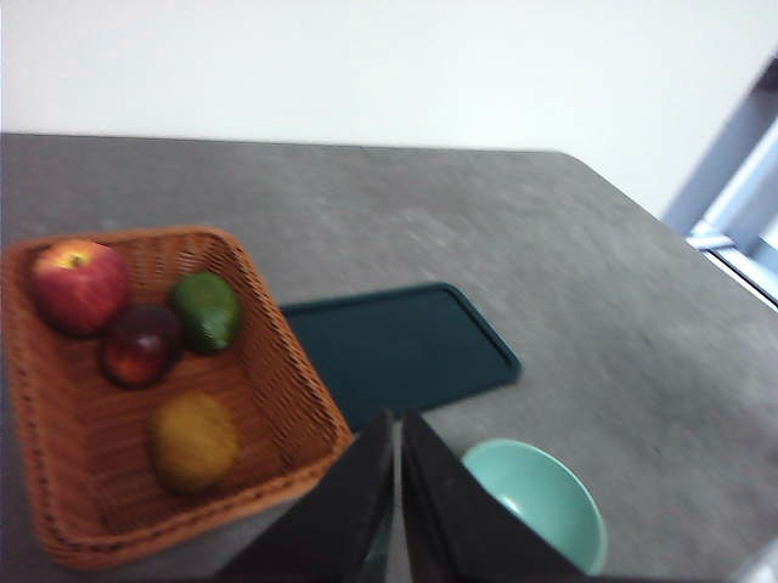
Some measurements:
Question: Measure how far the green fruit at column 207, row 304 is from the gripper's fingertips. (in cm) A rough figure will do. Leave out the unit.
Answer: 38

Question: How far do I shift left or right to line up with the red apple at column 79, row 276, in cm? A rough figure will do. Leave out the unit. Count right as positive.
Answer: -24

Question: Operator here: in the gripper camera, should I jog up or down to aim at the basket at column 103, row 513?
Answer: down

